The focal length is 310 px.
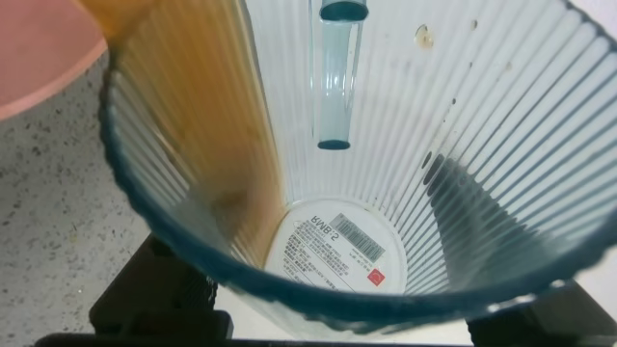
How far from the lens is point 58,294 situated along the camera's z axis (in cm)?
18.9

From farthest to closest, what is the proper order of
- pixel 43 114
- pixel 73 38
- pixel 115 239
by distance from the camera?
1. pixel 115 239
2. pixel 43 114
3. pixel 73 38

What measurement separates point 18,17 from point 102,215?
14.9 cm

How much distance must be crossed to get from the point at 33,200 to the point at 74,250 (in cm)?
4.8

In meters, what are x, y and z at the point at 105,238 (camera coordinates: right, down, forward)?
(-0.139, 0.043, 0.215)

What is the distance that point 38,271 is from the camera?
172 mm

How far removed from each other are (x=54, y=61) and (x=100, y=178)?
12.8 centimetres

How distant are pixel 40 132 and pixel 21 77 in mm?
92

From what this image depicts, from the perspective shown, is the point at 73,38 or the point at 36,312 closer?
the point at 73,38

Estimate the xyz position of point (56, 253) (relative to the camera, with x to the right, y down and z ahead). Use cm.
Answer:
(-14.5, 4.5, 18.0)

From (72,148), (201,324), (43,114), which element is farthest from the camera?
(72,148)

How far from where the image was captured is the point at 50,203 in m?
0.17

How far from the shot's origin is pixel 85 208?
0.19 meters

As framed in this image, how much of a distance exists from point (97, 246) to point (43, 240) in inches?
1.66

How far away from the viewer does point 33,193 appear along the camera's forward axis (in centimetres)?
15.7

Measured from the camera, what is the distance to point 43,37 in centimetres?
8.7

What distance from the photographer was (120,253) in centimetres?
23.4

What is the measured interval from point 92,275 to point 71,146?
0.10 metres

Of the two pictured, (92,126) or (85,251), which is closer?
(92,126)

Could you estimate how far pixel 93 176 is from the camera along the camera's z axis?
0.619 feet

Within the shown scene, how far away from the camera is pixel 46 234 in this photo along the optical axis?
17.0 cm

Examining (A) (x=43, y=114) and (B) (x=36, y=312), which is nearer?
(A) (x=43, y=114)

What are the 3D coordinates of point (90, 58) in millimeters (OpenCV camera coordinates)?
(-65, -35, 93)
